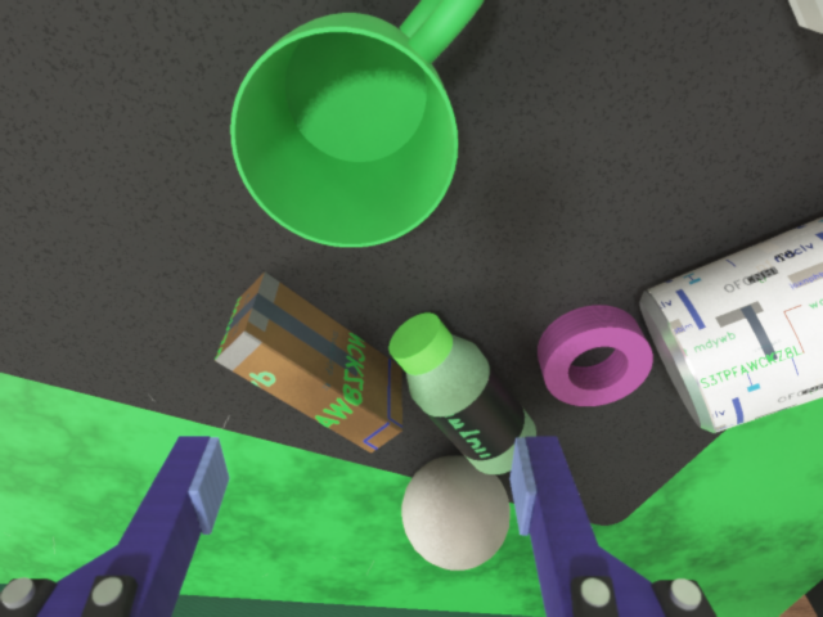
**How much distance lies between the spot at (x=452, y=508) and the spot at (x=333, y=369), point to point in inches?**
roughly 4.5 inches

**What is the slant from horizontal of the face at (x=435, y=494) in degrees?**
roughly 77°

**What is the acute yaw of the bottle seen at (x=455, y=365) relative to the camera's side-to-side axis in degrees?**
roughly 58°

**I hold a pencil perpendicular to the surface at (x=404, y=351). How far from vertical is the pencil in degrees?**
roughly 88°

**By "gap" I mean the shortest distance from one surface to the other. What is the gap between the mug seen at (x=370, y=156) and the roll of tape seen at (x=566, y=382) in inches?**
roughly 4.9 inches

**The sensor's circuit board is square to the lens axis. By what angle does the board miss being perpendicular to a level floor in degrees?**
roughly 53°

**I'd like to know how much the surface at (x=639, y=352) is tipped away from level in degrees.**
roughly 0°

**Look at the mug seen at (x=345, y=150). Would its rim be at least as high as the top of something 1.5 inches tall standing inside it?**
yes

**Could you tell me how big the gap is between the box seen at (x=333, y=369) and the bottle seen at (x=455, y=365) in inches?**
roughly 0.2 inches

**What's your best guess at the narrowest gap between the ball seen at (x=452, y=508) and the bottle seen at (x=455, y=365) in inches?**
roughly 0.3 inches

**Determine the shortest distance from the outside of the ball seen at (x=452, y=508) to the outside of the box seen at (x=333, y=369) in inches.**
roughly 2.2 inches

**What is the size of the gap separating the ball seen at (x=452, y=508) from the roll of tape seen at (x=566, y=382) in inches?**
roughly 2.6 inches

